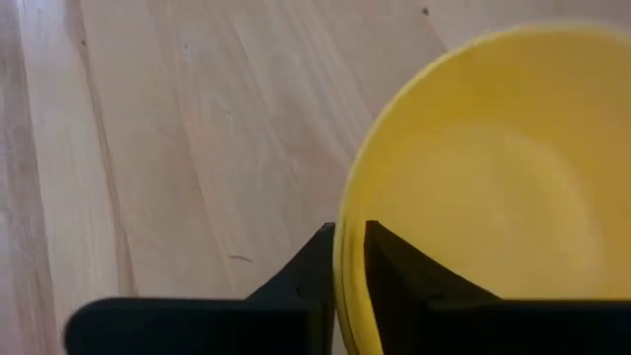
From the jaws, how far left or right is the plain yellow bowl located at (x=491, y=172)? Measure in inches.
2.2 right
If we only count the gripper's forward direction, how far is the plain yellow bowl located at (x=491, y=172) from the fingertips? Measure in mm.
20
